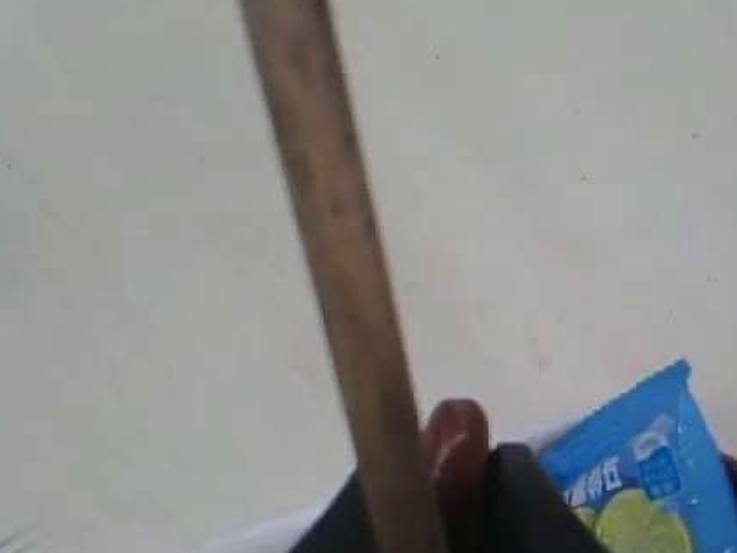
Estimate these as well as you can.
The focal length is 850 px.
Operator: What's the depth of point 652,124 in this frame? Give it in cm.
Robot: 35.7 cm
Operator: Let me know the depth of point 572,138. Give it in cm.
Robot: 35.7 cm
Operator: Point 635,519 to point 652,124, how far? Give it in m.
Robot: 0.214 m
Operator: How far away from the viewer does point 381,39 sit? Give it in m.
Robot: 0.385 m
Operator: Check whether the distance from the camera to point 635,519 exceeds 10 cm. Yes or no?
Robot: yes
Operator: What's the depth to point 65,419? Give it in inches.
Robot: 12.8 in
